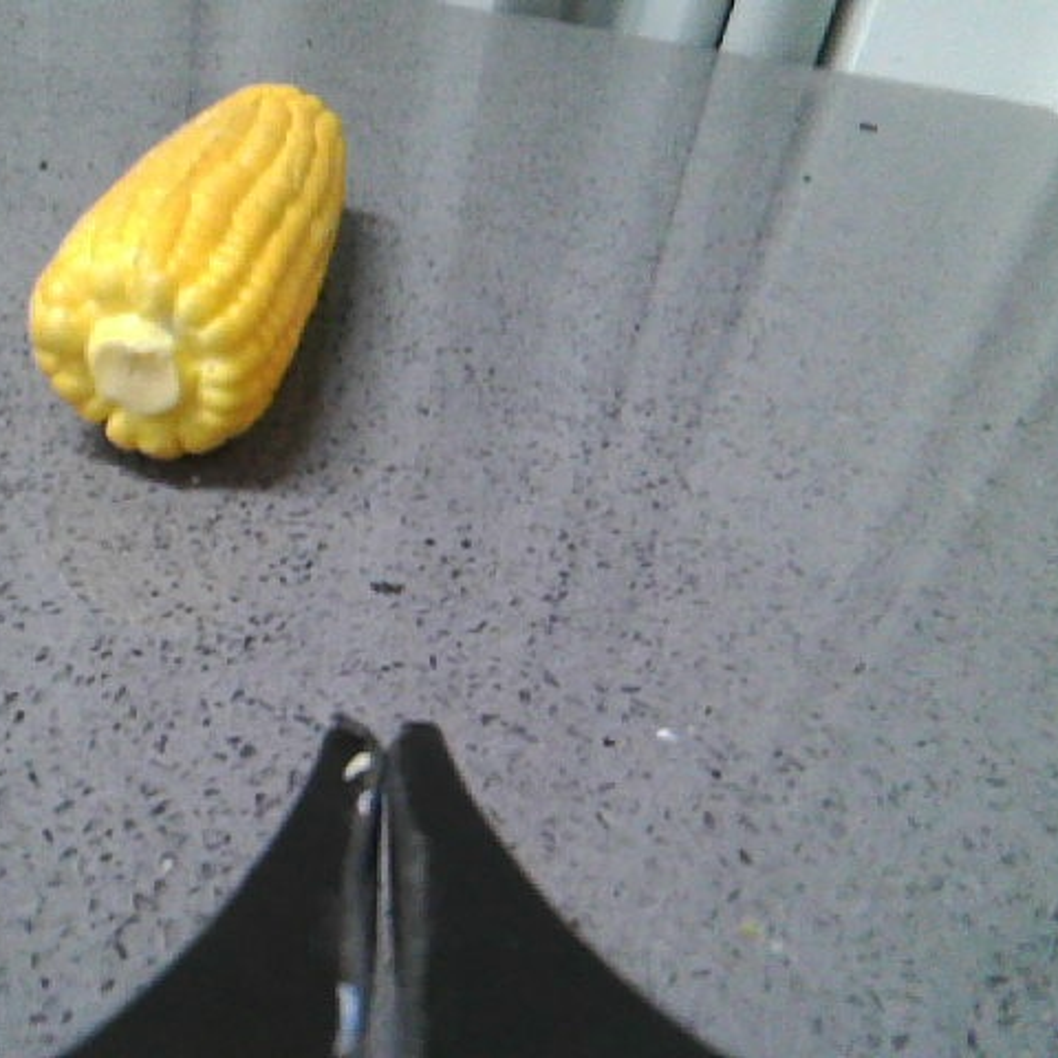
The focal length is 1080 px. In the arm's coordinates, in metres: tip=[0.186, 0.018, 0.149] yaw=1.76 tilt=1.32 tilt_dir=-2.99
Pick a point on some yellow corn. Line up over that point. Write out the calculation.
Yellow corn: at (173, 298)
Going straight down, the gripper lands at: (360, 1010)
Offset right in the picture ≈ -0.039 m
Offset up in the picture ≈ 0.109 m
Picture right, in the arm's axes = (cos(yaw), sin(yaw)) = (cos(1.76), sin(1.76)) = (-0.188, 0.982)
Picture up, in the arm's axes = (-sin(yaw), cos(yaw)) = (-0.982, -0.188)
Move = offset right × picture right + offset up × picture up = -0.039 × (-0.188, 0.982) + 0.109 × (-0.982, -0.188) = (-0.100, -0.059) m
Target = tip + move = (0.186, 0.018) + (-0.100, -0.059) = (0.086, -0.041) m
Length of the move = √((-0.100)² + (-0.059)²) = 0.116 m
Lined up to begin with (within 0.02 m)? 0.116 ≥ 0.02, so no
